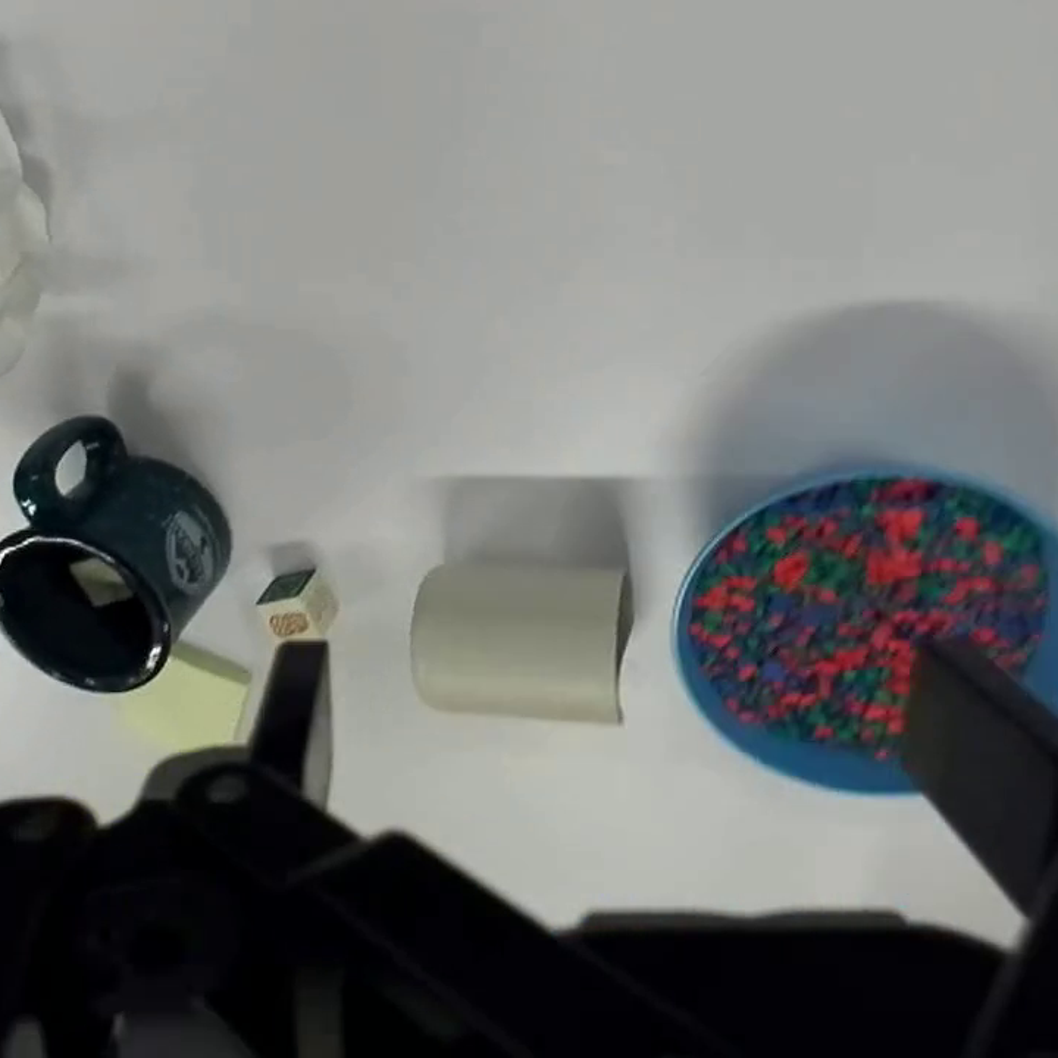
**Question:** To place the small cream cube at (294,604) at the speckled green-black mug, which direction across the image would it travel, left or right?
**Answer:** Left

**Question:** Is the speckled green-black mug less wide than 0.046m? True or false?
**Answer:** False

